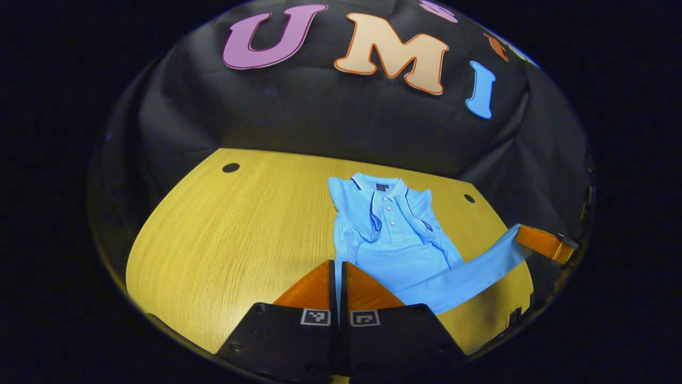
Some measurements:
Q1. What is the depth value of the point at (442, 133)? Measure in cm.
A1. 47.1 centimetres.

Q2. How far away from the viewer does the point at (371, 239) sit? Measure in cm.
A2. 29.3 centimetres.

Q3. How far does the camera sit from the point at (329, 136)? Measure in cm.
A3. 48.6 centimetres.

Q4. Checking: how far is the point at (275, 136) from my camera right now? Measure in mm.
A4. 471 millimetres.

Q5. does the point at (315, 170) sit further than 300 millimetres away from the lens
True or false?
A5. True.

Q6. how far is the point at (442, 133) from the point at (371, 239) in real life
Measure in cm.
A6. 47.3 centimetres.

